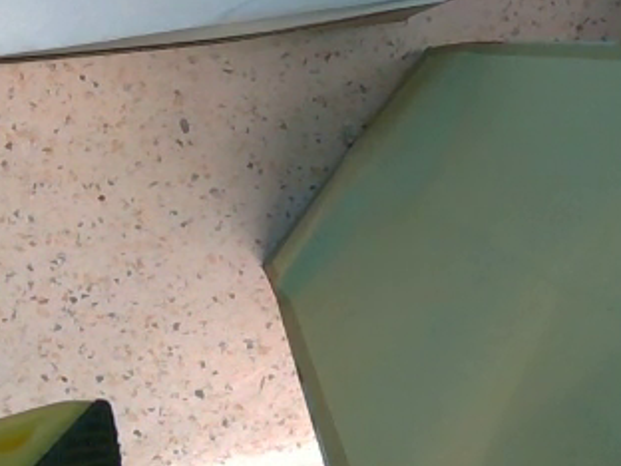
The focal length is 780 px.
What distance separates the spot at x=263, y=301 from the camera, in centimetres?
31.1 cm
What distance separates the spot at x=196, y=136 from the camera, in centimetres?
29.7 cm
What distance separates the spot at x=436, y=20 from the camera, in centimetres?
30.6 cm
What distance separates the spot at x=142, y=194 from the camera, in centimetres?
29.7 cm
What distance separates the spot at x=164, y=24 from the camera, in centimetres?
23.1 cm
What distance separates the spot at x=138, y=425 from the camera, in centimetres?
31.0 cm
